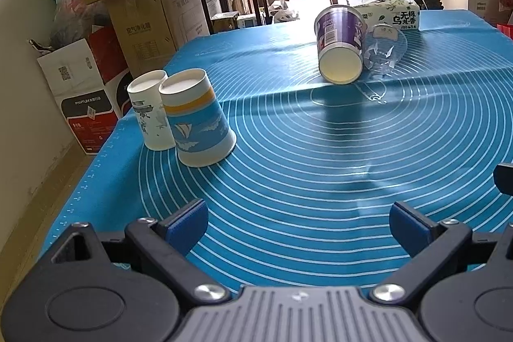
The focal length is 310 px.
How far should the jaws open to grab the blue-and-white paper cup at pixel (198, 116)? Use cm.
5.2
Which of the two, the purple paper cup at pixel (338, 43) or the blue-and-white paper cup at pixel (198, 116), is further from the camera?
purple paper cup
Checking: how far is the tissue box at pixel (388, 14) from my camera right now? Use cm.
48.8
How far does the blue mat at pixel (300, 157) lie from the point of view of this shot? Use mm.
282
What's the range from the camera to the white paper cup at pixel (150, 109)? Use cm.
29.5
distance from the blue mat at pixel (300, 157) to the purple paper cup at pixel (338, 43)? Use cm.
14.9
